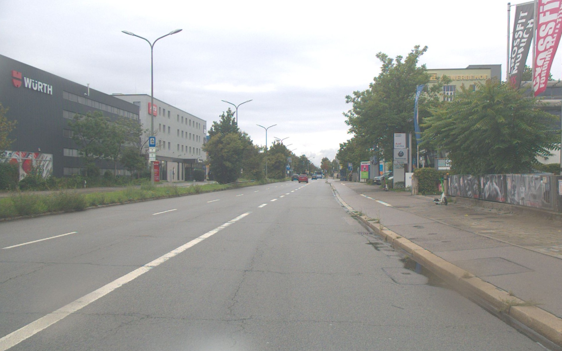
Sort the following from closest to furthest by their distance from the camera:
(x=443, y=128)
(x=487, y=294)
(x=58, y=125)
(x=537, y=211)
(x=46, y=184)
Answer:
(x=487, y=294) → (x=537, y=211) → (x=443, y=128) → (x=46, y=184) → (x=58, y=125)

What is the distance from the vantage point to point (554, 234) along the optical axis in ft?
38.0

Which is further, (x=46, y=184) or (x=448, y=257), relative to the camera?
(x=46, y=184)

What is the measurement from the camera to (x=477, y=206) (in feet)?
66.0

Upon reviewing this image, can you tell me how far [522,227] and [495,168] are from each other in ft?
16.3

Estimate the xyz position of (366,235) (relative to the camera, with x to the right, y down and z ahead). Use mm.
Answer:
(2536, 1705, 14764)

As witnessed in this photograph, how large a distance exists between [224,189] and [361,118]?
15.6 meters

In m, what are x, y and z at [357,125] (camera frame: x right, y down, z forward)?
(6.74, -4.18, 43.66)

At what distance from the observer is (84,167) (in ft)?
199

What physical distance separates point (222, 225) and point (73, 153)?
51593 mm

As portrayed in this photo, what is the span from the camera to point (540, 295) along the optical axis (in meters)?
6.32

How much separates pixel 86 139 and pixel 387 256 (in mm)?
54978

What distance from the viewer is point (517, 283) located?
7.10 metres

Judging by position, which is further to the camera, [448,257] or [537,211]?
[537,211]

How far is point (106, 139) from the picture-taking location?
6175 centimetres

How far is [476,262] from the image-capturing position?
9.01 meters

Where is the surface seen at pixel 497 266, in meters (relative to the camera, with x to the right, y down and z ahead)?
(3.77, 1.51, 8.64)

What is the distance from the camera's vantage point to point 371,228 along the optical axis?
1618cm

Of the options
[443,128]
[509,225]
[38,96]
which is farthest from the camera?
[38,96]

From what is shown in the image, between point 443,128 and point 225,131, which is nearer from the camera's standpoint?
point 443,128

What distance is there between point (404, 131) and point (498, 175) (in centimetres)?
2413

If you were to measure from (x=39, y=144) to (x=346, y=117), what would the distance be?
33.4 meters

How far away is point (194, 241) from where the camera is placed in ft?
41.9
